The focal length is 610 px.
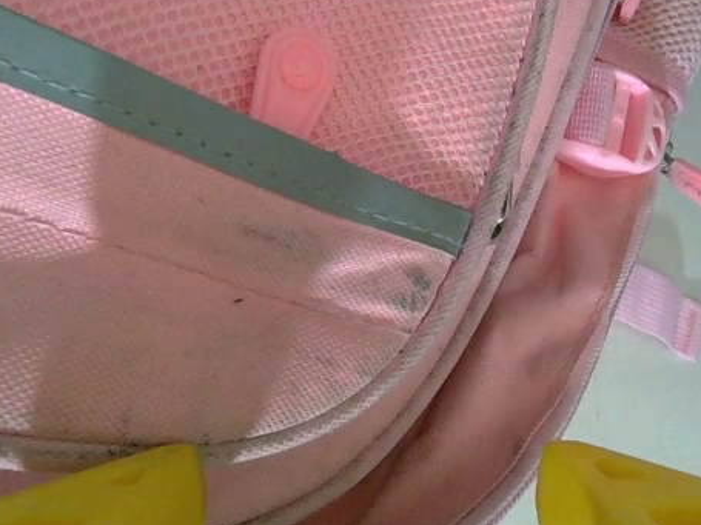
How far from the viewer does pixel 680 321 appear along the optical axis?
0.871 ft

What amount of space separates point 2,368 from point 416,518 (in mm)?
78

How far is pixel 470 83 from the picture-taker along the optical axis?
4.48 inches

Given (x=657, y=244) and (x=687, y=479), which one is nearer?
(x=687, y=479)

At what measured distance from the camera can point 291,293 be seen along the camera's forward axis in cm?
10.4

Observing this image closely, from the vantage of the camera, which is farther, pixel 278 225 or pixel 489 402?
pixel 489 402

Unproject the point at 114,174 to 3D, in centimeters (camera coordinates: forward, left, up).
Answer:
(8.8, 3.4, 1.3)

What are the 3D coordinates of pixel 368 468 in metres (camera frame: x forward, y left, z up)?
(0.114, -0.003, -0.038)

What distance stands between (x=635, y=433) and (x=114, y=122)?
244 millimetres

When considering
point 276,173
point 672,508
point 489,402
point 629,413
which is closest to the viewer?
point 672,508

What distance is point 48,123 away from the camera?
0.082 m

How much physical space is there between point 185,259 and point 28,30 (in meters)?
0.039

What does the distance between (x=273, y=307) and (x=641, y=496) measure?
6.1cm

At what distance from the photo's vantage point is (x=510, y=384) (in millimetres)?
135

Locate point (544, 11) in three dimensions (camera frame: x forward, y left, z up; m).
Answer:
(0.122, -0.040, 0.052)

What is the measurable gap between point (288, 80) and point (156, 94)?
0.021 m

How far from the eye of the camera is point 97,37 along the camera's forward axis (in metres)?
0.085

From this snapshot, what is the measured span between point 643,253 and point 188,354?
0.723 ft

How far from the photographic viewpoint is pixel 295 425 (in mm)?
104

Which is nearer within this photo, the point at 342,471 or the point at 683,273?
the point at 342,471

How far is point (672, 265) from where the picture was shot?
26.4cm

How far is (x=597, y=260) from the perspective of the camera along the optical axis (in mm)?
153

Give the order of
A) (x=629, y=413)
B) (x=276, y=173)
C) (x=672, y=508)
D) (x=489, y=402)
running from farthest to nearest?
(x=629, y=413) > (x=489, y=402) > (x=276, y=173) > (x=672, y=508)
